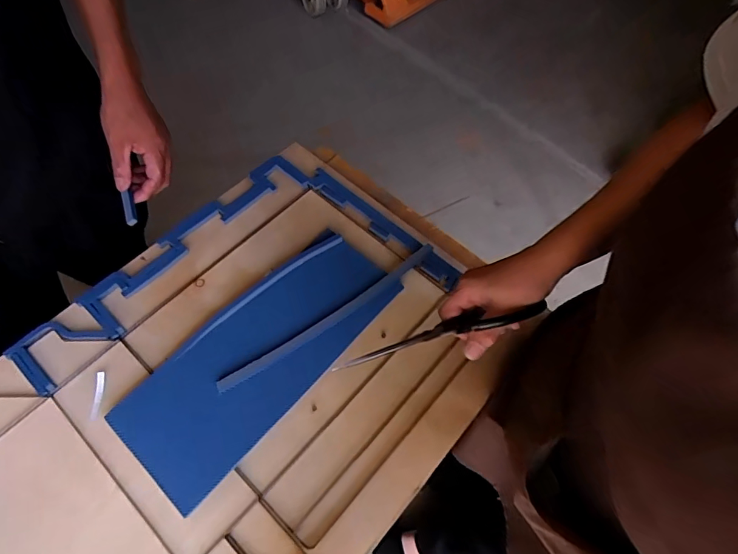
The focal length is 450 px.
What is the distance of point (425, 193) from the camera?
186.3 centimetres

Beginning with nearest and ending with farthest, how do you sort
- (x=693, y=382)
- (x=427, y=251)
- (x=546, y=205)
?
1. (x=693, y=382)
2. (x=427, y=251)
3. (x=546, y=205)

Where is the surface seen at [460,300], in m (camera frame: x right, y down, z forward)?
(0.093, 0.024, 0.479)

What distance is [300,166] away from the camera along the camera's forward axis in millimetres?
722

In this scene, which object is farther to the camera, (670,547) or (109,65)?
(109,65)

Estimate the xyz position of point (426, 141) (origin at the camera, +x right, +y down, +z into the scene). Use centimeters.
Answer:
(23.3, -56.5, 190.8)

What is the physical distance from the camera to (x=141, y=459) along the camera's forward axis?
47.4cm

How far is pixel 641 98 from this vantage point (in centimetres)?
215.1

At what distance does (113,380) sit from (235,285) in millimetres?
195

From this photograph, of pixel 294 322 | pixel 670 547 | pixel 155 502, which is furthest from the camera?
pixel 294 322

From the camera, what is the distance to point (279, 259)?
648 millimetres

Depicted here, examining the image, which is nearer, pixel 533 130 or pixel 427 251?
pixel 427 251

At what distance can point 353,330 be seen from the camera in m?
0.587

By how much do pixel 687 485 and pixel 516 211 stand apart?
1.833m

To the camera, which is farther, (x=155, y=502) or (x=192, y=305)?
(x=192, y=305)

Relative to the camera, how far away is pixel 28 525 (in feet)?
1.459

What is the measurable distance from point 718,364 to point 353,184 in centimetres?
57.9

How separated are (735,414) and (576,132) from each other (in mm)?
2094

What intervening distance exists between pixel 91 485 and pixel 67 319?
0.213 metres

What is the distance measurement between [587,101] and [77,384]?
224.1 centimetres

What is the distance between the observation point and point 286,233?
0.660 metres

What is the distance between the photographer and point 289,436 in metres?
0.522

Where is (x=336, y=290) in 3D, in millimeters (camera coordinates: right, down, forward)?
(-46, 18, 608)
